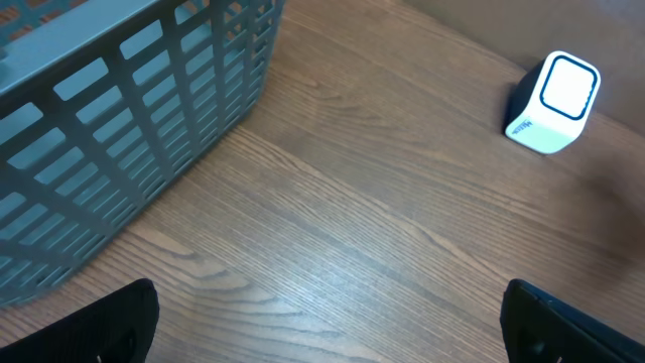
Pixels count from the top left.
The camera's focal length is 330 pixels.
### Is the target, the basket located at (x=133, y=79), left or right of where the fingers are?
Left

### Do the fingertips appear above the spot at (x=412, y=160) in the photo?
No

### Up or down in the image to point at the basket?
Up

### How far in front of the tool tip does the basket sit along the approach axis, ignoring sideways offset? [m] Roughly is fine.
0.12 meters

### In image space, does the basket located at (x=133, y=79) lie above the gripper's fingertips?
Yes

